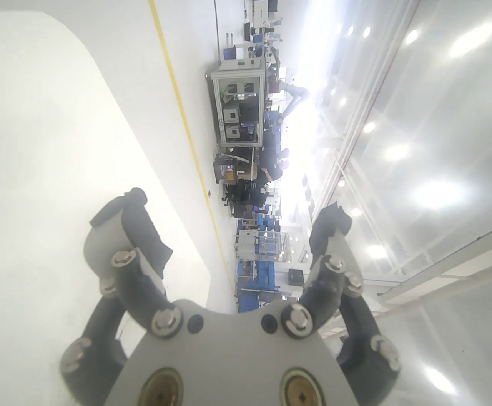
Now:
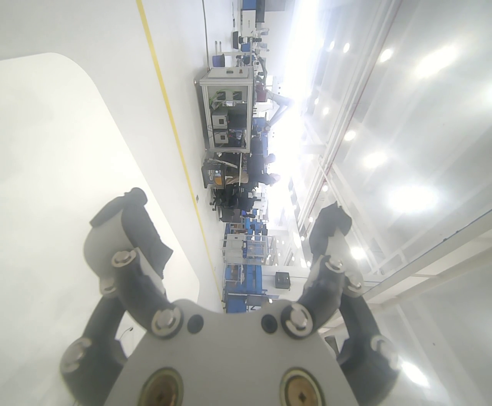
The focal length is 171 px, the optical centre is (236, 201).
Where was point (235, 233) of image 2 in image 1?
[248, 230]
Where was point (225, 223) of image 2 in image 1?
[237, 219]
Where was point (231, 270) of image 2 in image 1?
[244, 266]
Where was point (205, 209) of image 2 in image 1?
[217, 204]
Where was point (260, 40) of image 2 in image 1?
[272, 30]
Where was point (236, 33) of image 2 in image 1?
[247, 24]
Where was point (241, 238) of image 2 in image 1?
[253, 234]
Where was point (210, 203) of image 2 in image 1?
[222, 198]
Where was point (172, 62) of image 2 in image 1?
[183, 57]
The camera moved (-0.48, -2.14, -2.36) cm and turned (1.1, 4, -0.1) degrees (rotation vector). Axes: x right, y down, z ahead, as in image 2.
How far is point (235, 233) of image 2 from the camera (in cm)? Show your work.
Match in image 1: (248, 230)
Lens distortion: small
With the camera's turn undone = (248, 230) rotated by (-1.1, -4, 0.1) degrees = (236, 233)
Parallax in x = 236 − 235 = 1 px, too small to triangulate
Depth ≈ 578.4 cm
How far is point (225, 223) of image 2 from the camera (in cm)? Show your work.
Match in image 1: (237, 219)
Lens distortion: small
With the camera's turn undone = (237, 219) rotated by (-1.1, -4, 0.1) degrees = (225, 222)
Parallax in y = 222 − 223 = -1 px, too small to triangulate
Depth ≈ 585.7 cm
